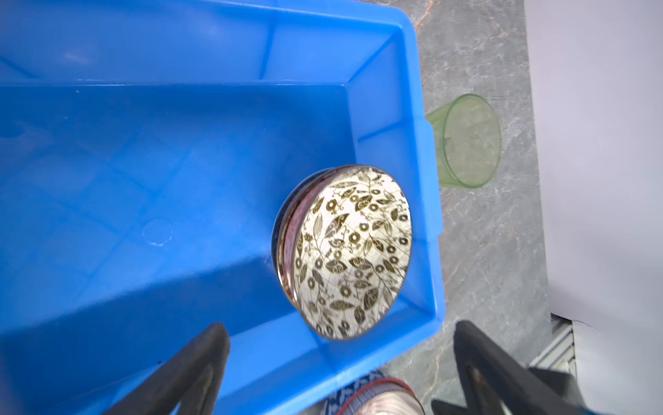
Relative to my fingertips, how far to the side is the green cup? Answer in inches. Right by 4.9 inches.
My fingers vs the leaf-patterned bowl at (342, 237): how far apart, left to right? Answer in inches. Right by 0.3 inches.
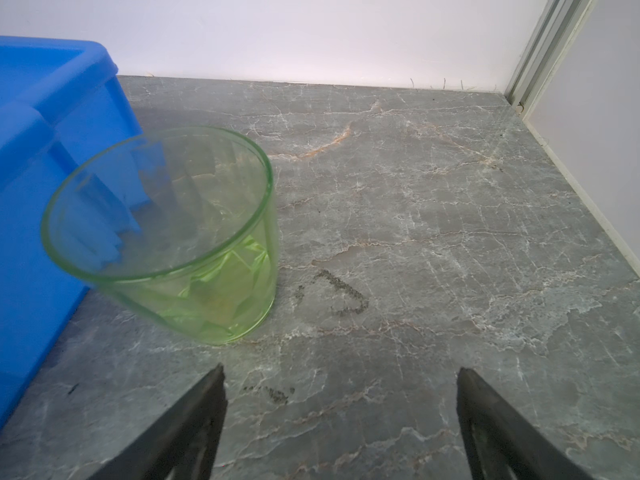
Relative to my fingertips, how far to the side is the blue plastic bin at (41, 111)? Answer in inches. Left by 5.7 inches.
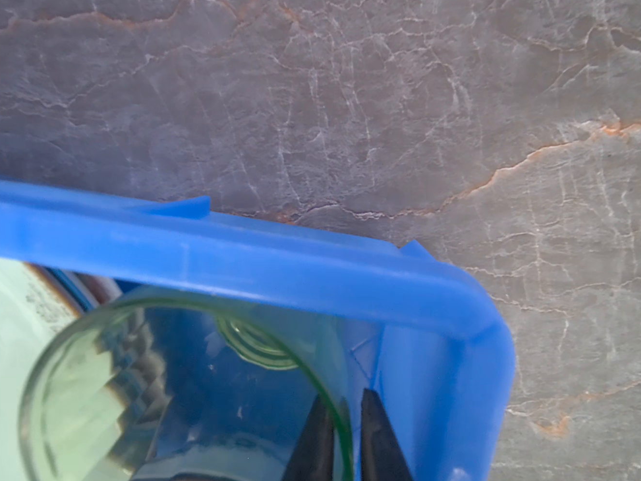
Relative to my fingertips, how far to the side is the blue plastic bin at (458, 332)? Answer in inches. Right by 1.0 inches.
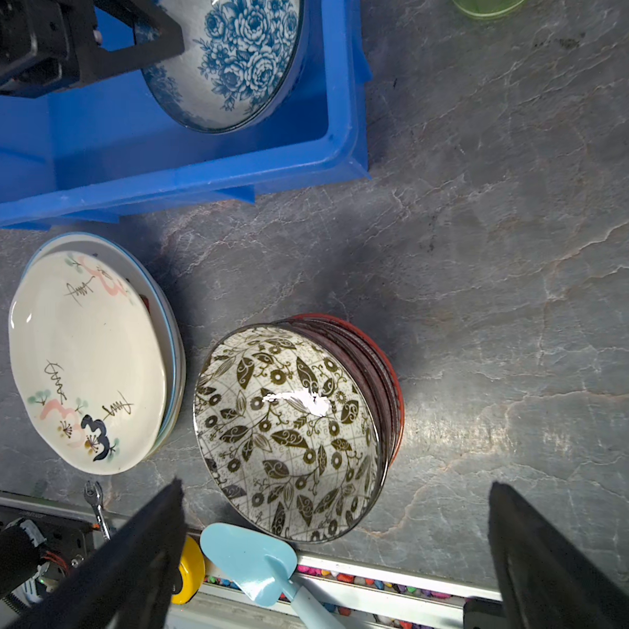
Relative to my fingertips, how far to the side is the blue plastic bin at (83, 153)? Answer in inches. Left by 9.8 inches.
